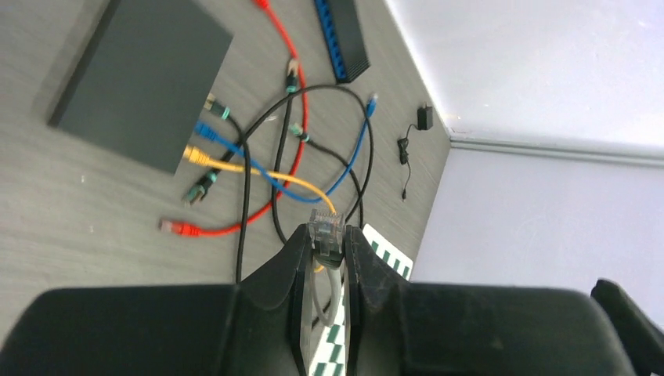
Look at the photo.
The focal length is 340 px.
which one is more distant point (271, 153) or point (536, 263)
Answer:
point (536, 263)
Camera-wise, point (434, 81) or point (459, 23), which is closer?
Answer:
point (459, 23)
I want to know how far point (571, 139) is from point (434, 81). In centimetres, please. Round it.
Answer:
~39cm
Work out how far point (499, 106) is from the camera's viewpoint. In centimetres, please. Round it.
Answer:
~83cm
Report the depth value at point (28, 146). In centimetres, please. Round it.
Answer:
~25cm
